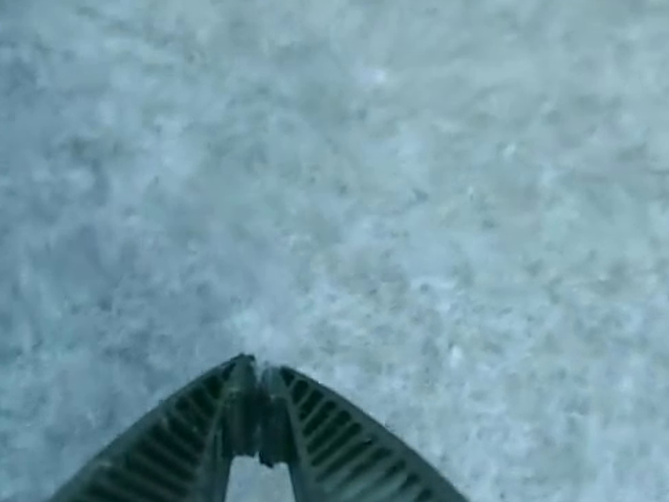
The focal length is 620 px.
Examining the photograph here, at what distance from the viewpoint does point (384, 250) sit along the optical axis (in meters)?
0.148

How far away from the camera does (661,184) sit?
0.163 metres

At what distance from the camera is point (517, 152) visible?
0.159 metres

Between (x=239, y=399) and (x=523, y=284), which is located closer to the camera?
(x=239, y=399)

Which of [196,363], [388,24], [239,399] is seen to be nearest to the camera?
[239,399]

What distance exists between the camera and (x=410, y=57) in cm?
16.1

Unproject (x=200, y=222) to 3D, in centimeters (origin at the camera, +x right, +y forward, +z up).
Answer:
(-3.1, 14.4, 0.7)

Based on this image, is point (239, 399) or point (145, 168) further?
point (145, 168)

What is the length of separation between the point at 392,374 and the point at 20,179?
96 mm

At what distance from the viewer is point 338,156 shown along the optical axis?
0.152m

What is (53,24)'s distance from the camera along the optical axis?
150mm

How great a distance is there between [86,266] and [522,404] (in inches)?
4.10

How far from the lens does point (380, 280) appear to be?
0.481 ft

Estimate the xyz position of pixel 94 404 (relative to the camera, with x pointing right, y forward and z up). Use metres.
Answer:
(-0.052, 0.133, -0.033)

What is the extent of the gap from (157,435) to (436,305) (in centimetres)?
7.3

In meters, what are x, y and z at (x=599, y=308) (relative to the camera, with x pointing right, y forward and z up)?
(0.064, 0.153, -0.014)

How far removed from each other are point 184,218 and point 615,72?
0.390 ft

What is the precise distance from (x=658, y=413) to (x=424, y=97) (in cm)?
9.4

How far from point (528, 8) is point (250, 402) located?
12.6cm

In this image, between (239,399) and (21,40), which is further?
(21,40)

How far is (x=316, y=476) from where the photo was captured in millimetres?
93

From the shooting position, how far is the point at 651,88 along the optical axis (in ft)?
0.553

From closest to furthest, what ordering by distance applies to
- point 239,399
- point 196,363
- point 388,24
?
point 239,399 < point 196,363 < point 388,24
